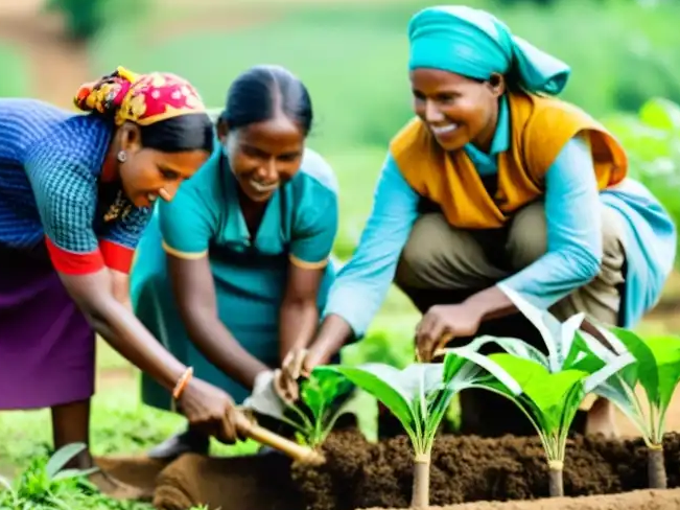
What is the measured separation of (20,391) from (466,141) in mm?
1321

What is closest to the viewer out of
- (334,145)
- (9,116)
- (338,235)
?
(9,116)

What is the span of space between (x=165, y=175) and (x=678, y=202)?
6.11 metres

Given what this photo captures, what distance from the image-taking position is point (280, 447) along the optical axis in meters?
7.36

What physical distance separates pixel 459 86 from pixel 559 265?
1.67 ft

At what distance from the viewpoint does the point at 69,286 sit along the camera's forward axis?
24.6 feet

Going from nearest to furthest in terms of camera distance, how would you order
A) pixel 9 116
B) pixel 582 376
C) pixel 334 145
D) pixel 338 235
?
1. pixel 582 376
2. pixel 9 116
3. pixel 338 235
4. pixel 334 145

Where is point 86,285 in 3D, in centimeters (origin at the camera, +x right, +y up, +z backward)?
(-61, -7, -746)

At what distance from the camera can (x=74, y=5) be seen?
94.3 ft

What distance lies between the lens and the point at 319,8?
30.2 metres

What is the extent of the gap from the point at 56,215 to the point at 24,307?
0.84m

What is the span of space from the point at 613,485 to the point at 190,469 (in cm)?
127

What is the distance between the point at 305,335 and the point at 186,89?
0.96 meters

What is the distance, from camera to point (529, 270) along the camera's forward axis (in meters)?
7.66

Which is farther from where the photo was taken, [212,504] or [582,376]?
[212,504]

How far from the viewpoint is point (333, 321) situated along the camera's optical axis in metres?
7.78

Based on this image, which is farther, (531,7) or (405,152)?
(531,7)

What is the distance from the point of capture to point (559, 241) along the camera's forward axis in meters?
7.67

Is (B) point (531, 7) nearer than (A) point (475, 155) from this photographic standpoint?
No

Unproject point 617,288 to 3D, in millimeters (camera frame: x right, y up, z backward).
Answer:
(744, -91, -8252)

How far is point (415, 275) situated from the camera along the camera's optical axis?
8.16 m

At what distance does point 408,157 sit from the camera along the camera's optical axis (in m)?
8.03

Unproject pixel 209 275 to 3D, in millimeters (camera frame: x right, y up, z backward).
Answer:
(-350, -55, -8273)
